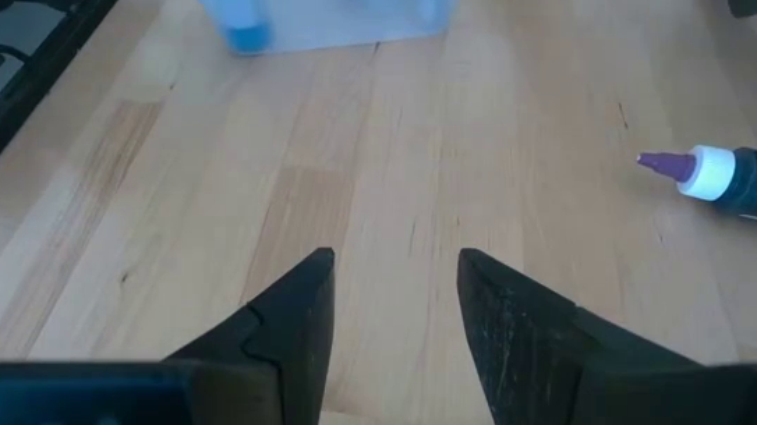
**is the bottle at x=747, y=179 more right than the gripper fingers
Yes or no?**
Yes.

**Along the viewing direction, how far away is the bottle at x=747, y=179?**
220 millimeters.

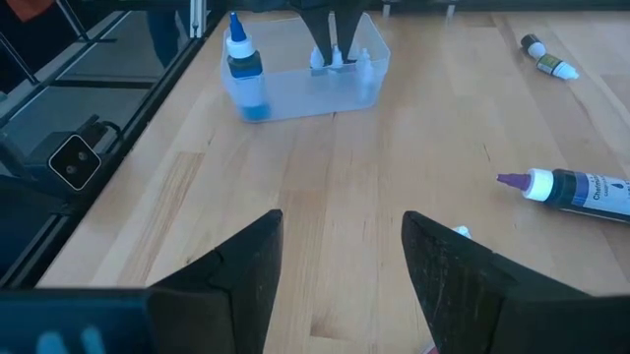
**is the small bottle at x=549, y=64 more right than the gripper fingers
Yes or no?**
Yes.

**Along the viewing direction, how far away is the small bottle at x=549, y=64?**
406 millimeters.

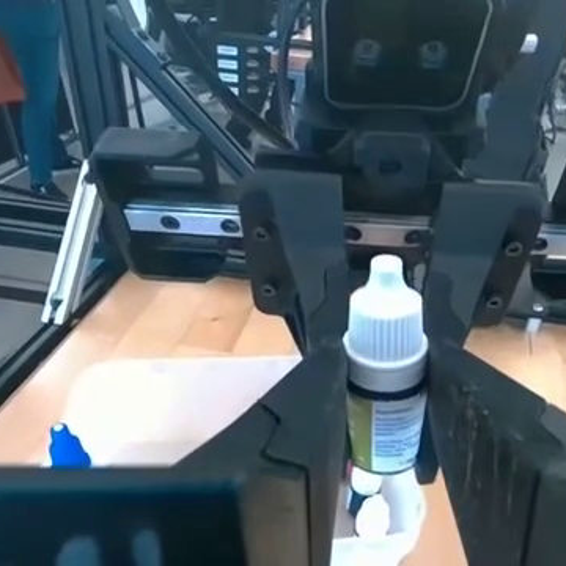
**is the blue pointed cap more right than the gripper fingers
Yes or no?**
No.

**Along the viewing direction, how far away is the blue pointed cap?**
204 millimeters.

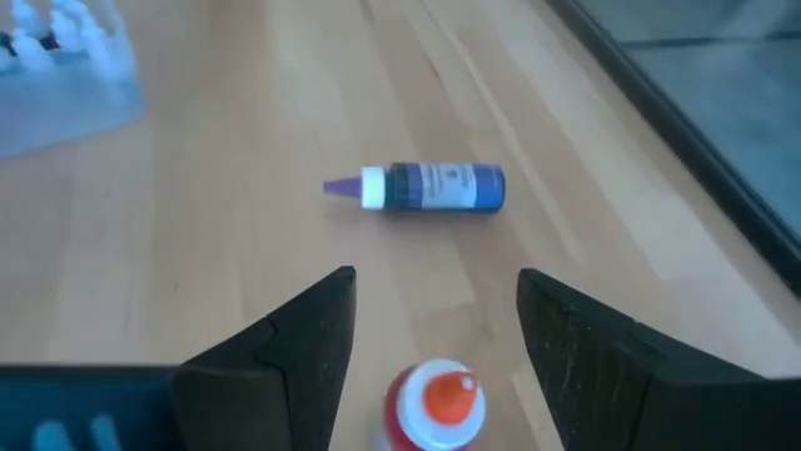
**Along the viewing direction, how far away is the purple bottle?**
260 millimeters.

